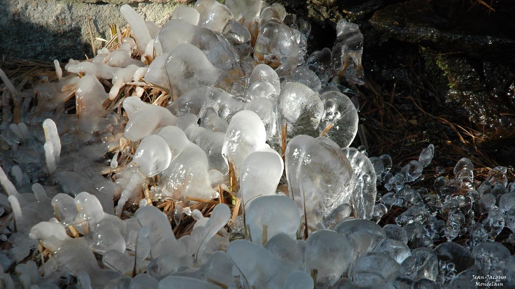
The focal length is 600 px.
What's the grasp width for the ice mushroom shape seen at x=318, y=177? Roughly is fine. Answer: Roughly 2 in
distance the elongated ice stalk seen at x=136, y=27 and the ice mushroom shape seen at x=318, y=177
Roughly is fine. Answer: Roughly 13 in
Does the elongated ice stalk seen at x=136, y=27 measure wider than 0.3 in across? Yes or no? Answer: Yes
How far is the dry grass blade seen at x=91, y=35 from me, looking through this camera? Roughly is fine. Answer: Roughly 32 in
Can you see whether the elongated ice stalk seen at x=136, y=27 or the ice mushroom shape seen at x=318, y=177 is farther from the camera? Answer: The elongated ice stalk
